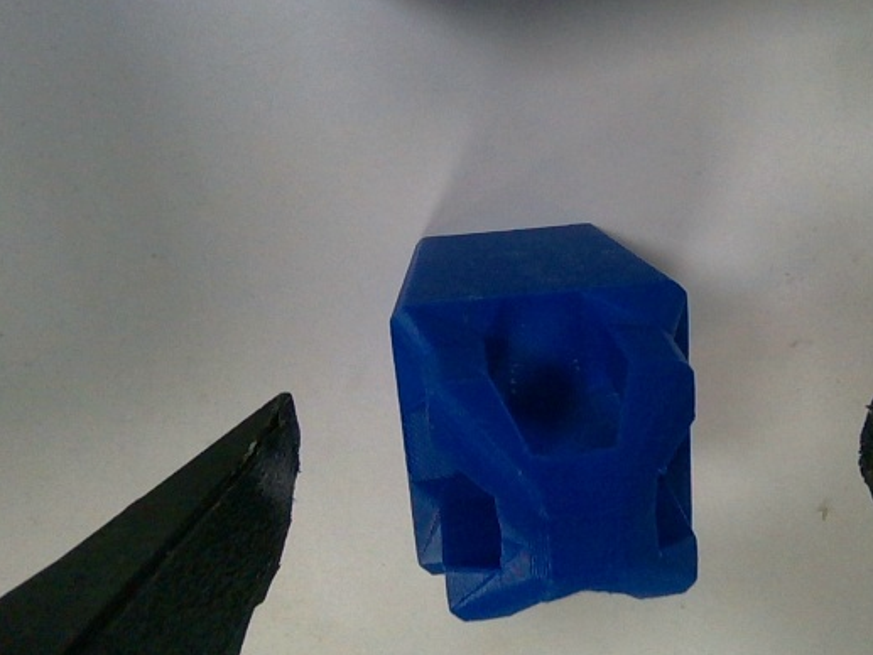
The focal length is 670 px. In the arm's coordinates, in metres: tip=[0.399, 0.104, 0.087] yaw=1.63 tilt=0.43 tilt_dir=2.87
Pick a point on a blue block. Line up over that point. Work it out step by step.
Blue block: at (539, 338)
Where the gripper would land: (565, 411)
Offset right in the picture ≈ -0.003 m
Offset up in the picture ≈ 0.010 m
Picture right, in the arm's axes = (cos(yaw), sin(yaw)) = (cos(1.63), sin(1.63)) = (-0.059, 0.998)
Picture up, in the arm's axes = (-sin(yaw), cos(yaw)) = (-0.998, -0.059)
Move = offset right × picture right + offset up × picture up = -0.003 × (-0.059, 0.998) + 0.010 × (-0.998, -0.059) = (-0.010, -0.004) m
Goal = tip + move = (0.399, 0.104) + (-0.010, -0.004) = (0.389, 0.100) m
Distance to move = √((-0.010)² + (-0.004)²) = 0.011 m
Lined up before the move (within 0.02 m)? 0.011 < 0.02, so yes
